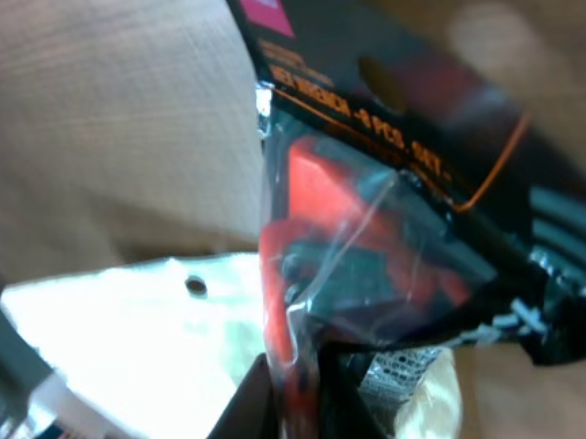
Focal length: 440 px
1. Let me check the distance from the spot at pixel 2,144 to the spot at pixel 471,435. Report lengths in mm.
Around 200 millimeters
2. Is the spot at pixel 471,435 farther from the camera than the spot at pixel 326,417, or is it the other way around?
The spot at pixel 471,435
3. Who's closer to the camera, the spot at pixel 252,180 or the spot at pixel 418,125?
The spot at pixel 418,125
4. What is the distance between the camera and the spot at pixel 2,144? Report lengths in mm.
Around 176 millimeters
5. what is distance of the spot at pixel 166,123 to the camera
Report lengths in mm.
Around 118 millimeters
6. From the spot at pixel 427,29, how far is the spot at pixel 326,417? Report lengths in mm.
Around 64 millimeters
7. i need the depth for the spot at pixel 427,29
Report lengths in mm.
Around 71 millimeters
